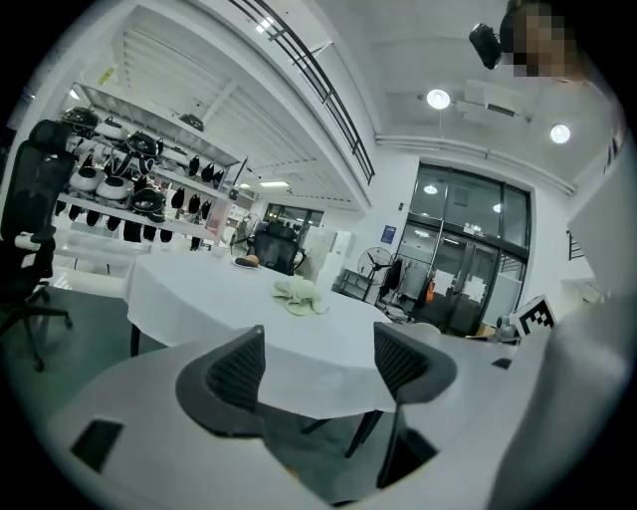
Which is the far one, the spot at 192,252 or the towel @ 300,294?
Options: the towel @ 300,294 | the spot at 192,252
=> the spot at 192,252
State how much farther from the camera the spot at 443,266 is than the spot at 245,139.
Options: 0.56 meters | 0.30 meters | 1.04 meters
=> 0.56 meters
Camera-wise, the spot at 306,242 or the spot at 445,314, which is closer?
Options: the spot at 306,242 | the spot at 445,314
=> the spot at 445,314
